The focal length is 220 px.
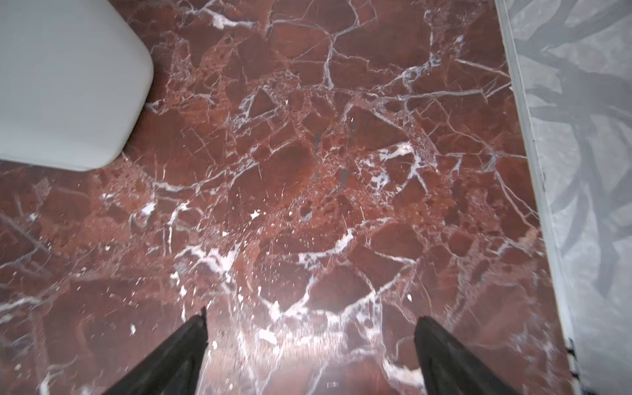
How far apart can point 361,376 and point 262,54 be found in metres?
0.462

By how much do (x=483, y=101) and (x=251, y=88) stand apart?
353mm

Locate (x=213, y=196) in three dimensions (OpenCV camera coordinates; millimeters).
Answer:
(-139, -4, 327)

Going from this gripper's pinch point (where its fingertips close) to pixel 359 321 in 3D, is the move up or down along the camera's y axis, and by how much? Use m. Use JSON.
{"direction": "down", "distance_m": 0.107}

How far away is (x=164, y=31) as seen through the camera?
35.4 cm

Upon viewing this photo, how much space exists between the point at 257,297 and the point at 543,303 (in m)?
0.395

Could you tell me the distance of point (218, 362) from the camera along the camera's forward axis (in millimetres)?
305

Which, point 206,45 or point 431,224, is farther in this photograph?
point 206,45

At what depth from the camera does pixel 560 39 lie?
1.068ft

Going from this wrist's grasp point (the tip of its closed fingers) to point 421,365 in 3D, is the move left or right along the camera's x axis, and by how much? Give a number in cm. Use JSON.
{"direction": "right", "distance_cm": 4.7}

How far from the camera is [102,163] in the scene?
0.309 m

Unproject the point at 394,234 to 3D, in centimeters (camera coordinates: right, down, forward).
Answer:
(12.4, 4.7, 31.8)

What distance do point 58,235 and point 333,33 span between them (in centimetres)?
50.2

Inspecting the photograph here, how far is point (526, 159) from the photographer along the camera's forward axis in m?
0.326

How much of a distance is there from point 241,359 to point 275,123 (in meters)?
0.317

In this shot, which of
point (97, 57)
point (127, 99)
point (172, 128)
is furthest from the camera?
point (172, 128)

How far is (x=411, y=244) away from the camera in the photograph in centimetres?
31.6

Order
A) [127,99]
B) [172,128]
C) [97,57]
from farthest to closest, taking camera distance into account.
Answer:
[172,128] → [127,99] → [97,57]

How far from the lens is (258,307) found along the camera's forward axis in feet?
1.021

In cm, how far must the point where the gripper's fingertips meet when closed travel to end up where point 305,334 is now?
24.6

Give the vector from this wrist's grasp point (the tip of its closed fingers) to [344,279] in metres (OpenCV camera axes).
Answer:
(0.052, 0.055, 0.219)

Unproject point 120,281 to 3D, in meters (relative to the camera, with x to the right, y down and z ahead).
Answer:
(-0.267, 0.110, 0.318)

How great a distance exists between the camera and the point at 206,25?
1.161ft

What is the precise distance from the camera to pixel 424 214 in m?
0.320

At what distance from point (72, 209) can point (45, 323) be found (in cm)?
15.3

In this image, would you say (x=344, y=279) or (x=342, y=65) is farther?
(x=342, y=65)

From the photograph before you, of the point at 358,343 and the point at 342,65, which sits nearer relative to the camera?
the point at 358,343
